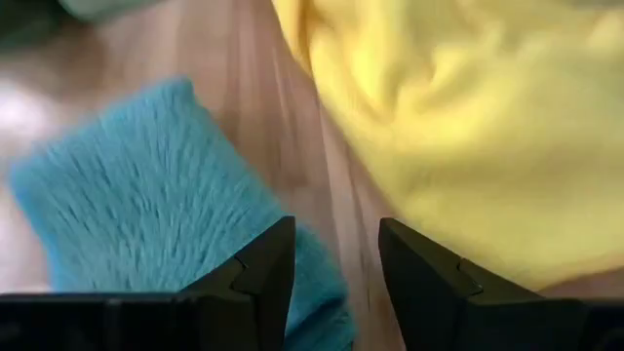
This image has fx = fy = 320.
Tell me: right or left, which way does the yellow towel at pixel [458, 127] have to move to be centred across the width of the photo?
Left
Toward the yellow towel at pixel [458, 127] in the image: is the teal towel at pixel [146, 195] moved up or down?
Up
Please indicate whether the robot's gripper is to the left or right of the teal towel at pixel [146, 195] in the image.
Right
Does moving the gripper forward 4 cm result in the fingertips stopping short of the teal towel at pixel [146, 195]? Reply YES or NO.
NO
